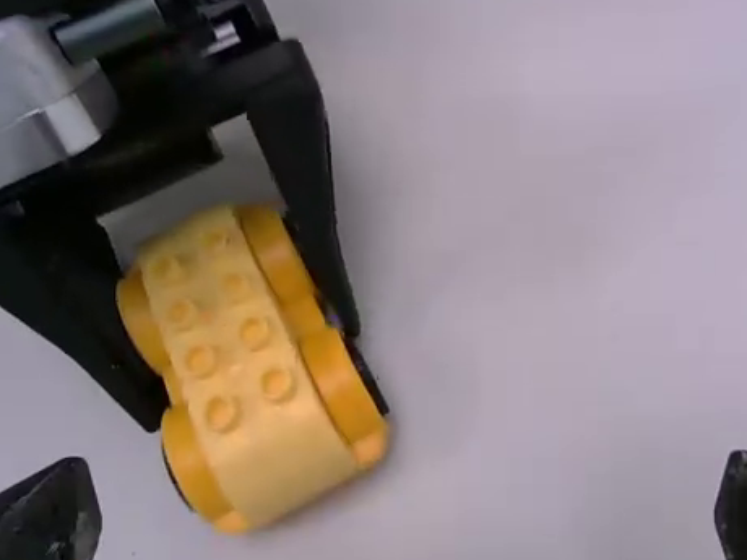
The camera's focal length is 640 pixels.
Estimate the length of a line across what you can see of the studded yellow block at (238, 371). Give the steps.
Real span: about 8.7 cm
Edges: (168, 234), (306, 502)
Span in the image = sqrt((306 - 168)^2 + (502 - 234)^2) = 301 px
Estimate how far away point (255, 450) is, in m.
0.162
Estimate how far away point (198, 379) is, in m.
0.168
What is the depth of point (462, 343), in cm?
20.6
